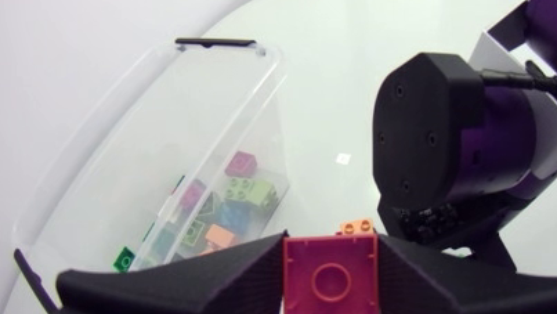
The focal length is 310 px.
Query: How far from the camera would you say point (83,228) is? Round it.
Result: around 11 in
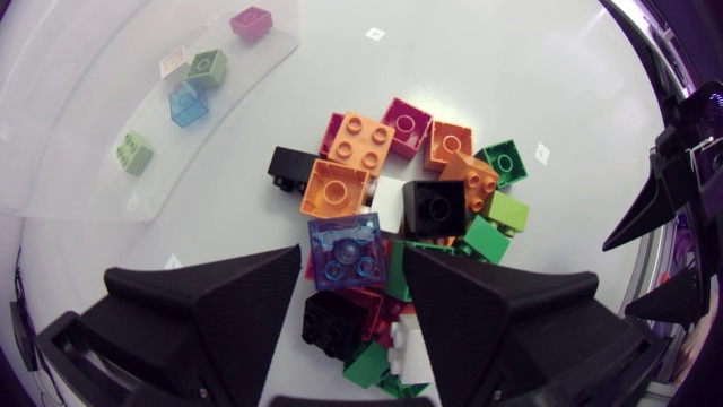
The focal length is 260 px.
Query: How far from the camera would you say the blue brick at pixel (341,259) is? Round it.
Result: around 4 in
